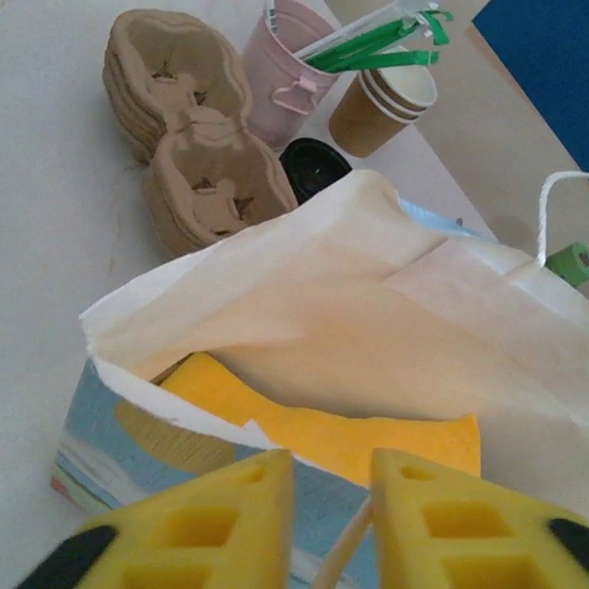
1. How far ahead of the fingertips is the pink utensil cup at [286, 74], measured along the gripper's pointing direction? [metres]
0.41 metres
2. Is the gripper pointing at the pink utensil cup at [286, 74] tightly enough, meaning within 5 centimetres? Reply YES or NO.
NO
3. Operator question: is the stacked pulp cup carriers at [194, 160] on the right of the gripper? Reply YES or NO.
NO
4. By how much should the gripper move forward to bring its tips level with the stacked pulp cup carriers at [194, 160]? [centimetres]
31 centimetres
